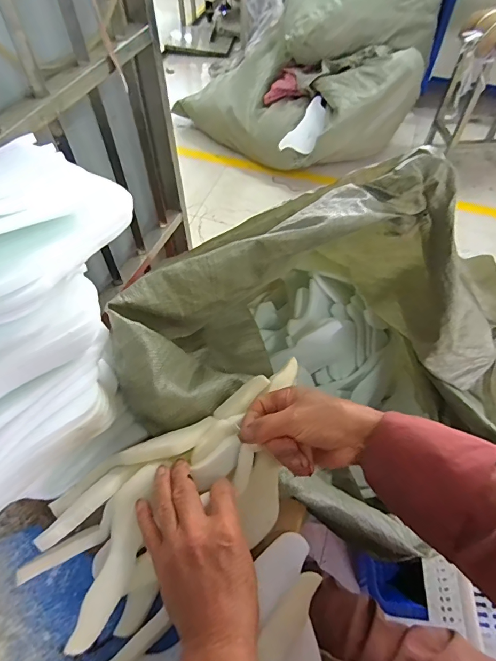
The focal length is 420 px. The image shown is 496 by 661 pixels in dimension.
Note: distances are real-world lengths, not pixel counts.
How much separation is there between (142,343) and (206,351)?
0.213m

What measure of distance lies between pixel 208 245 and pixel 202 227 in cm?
112.4

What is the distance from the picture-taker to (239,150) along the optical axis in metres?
1.876

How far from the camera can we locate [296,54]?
5.782 ft

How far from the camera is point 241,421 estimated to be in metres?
0.427

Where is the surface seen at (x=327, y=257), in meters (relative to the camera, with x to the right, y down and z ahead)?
(0.166, -0.152, 0.881)

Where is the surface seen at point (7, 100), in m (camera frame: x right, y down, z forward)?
(-0.325, -0.310, 0.561)

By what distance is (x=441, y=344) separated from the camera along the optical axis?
613 millimetres

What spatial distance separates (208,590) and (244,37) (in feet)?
8.422

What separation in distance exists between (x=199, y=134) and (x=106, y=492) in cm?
205.5

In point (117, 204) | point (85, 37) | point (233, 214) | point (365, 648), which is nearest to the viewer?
point (117, 204)

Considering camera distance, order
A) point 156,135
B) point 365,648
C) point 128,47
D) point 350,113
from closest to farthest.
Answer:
point 365,648 < point 128,47 < point 156,135 < point 350,113

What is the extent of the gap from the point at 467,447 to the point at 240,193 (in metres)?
1.504

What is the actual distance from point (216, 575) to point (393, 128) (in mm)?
1926

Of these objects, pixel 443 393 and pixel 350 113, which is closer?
pixel 443 393

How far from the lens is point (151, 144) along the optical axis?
3.026 ft

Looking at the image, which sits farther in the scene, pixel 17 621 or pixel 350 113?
pixel 350 113

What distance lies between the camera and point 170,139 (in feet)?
2.925

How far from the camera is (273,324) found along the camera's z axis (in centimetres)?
91.0

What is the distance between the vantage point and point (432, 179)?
49.9 cm

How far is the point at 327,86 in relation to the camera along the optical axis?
5.315 ft

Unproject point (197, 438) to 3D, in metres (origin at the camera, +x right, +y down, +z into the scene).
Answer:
(-0.053, 0.113, 0.431)

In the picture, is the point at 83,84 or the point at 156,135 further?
the point at 156,135
